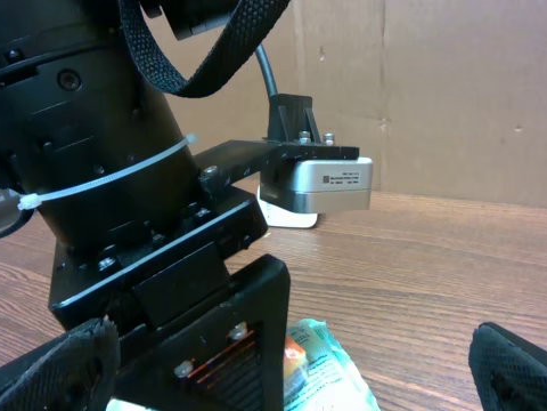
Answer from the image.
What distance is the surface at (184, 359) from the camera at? Depth: 0.122 metres.
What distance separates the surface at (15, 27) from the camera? That's 0.103 metres.
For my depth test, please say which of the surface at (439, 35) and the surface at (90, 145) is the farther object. Probably the surface at (439, 35).
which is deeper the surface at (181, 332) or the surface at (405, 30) I think the surface at (405, 30).
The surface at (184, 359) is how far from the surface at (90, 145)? The distance is about 0.073 metres.
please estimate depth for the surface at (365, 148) Roughly 0.621 metres from the viewpoint.
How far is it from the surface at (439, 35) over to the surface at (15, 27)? Estimated: 0.533 metres.
